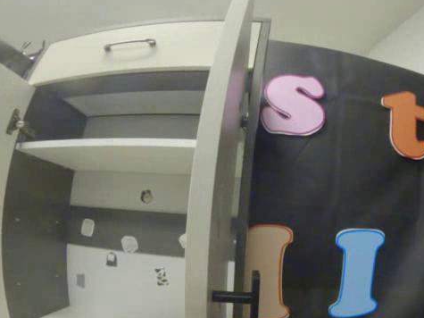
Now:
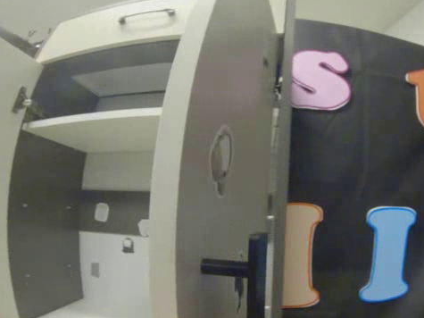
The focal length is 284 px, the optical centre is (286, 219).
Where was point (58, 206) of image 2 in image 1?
[48, 221]
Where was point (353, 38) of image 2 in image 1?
[332, 62]
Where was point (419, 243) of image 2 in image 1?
[388, 263]
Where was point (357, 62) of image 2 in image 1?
[334, 86]
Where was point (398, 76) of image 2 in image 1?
[374, 100]
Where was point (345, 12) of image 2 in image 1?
[333, 30]
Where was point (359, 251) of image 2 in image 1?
[328, 270]
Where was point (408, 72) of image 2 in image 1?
[384, 96]
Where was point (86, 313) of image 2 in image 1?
out of view
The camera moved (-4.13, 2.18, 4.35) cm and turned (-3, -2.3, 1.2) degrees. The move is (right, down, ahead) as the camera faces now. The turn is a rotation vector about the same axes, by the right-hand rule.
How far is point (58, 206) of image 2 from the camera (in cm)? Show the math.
Match in image 1: (48, 221)
Lens distortion: too large to triangulate
Depth by eye ≈ 49.3 cm
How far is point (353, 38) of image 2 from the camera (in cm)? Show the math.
Match in image 1: (332, 62)
Lens distortion: too large to triangulate
Depth by eye ≈ 71.6 cm
